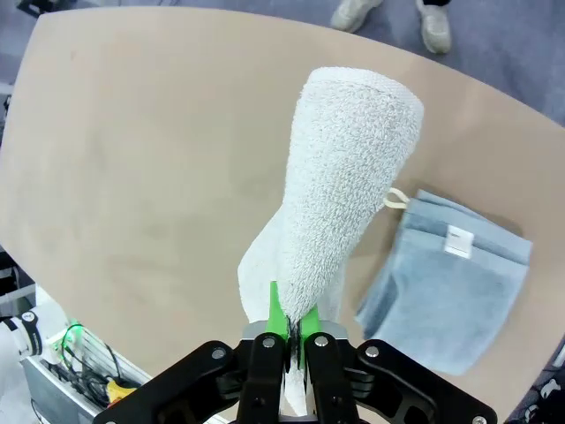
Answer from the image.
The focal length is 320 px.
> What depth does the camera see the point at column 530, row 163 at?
302 mm.
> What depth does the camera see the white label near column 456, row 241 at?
320 mm.
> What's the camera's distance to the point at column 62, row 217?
507 mm.
